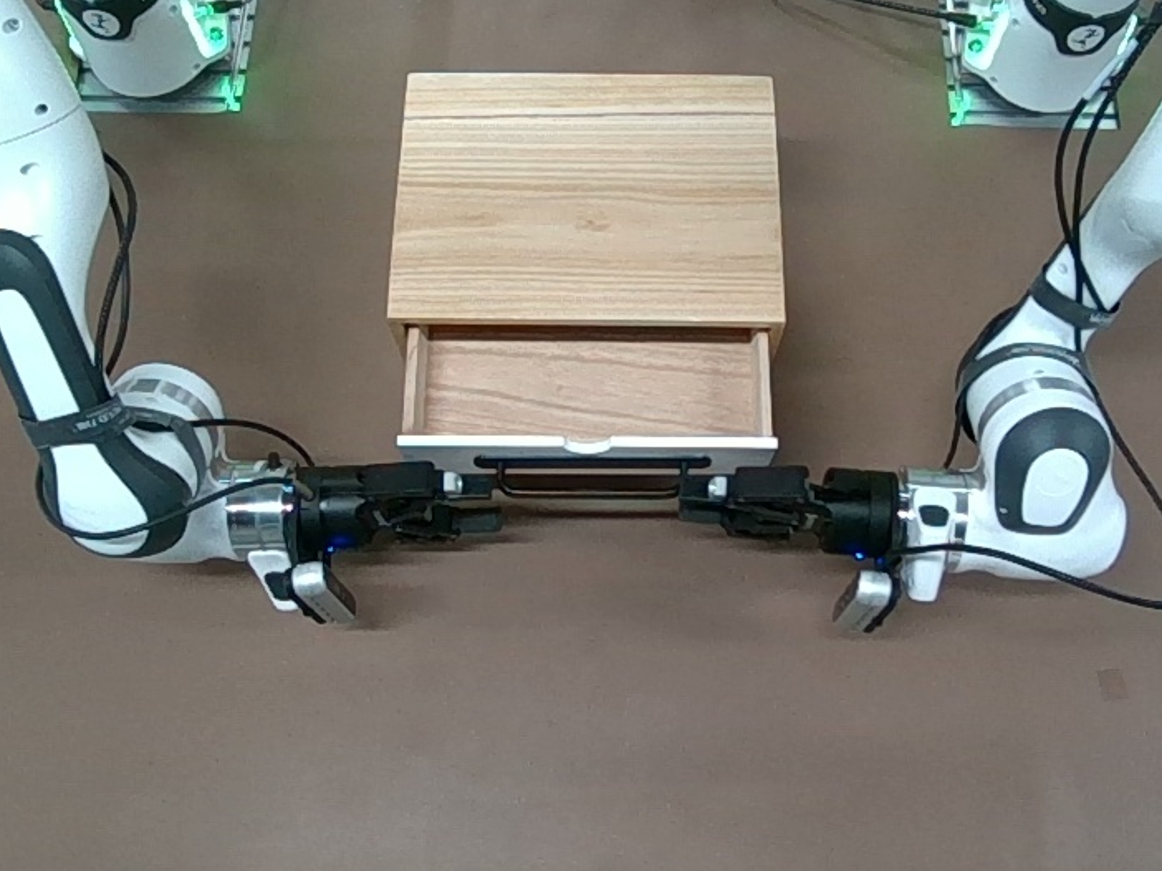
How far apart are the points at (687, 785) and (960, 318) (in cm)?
57.9
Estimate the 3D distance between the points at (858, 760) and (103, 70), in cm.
111.5
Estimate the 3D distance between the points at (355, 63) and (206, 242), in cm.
28.6
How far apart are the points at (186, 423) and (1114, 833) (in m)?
0.901
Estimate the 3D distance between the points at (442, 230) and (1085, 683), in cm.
74.8
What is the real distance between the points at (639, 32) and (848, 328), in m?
0.447
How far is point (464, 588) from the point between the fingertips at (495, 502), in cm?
16.2
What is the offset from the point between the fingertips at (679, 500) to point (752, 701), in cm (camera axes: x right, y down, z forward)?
8.1, 19.6, 11.6
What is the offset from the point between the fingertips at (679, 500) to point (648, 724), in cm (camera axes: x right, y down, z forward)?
-2.1, 21.7, 10.8
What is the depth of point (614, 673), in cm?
105.3
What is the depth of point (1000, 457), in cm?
83.0
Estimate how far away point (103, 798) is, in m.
1.014
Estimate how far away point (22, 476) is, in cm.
111.8
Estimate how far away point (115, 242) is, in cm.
121.0
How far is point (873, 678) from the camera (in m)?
1.053
